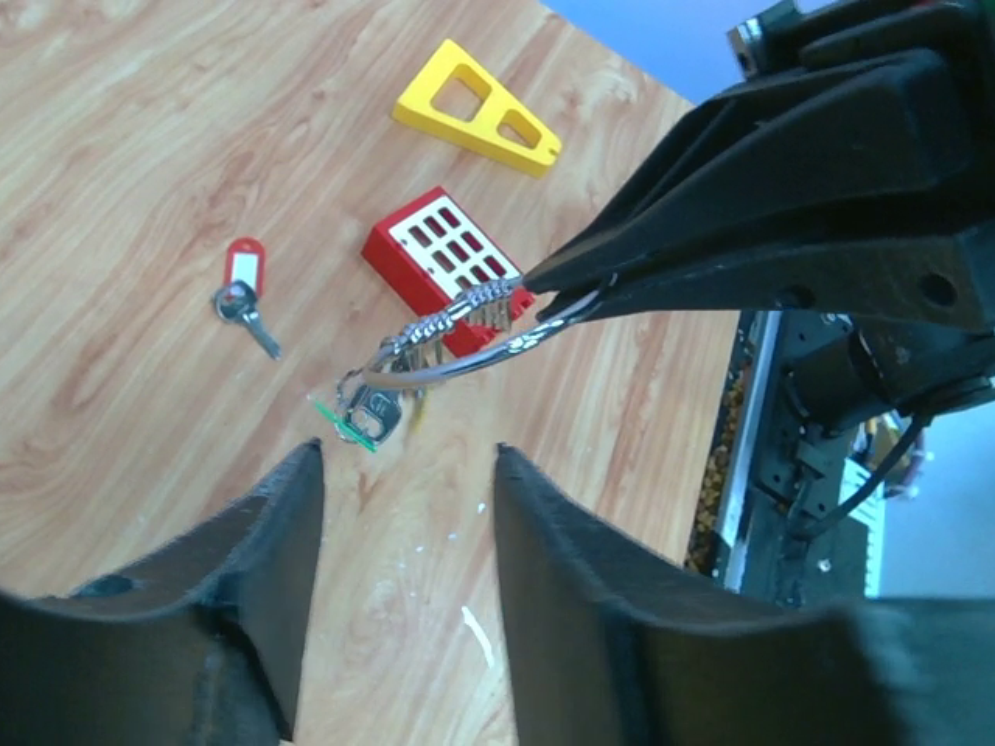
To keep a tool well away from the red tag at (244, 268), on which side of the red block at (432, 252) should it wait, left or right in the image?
Right
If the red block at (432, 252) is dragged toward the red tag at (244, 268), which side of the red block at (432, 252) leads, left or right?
Left
